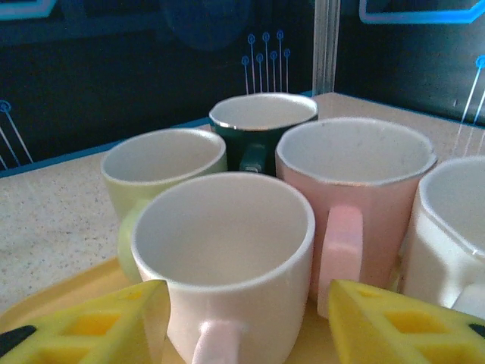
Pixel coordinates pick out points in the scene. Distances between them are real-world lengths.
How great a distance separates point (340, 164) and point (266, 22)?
1.717ft

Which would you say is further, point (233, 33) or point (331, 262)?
point (233, 33)

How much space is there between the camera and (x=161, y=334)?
8.7 centimetres

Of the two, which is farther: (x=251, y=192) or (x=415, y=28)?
(x=415, y=28)

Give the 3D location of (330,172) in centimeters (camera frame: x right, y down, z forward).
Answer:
(5.7, -0.9, 19.4)

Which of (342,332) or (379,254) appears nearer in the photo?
(342,332)

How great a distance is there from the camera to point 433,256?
0.11m

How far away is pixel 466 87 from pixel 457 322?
1.851 feet

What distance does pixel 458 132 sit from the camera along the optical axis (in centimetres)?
44.2

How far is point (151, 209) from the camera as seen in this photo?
0.476ft

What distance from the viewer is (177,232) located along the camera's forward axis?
15.4cm

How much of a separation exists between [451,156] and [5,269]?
0.51 m

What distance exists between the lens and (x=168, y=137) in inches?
8.92

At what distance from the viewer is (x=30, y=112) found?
1.517 ft

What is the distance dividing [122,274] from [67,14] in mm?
414

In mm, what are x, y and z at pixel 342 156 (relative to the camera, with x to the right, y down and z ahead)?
(64, -18, 193)

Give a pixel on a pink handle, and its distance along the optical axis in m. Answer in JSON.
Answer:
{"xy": [216, 345], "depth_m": 0.096}

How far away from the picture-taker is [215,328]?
0.330 feet
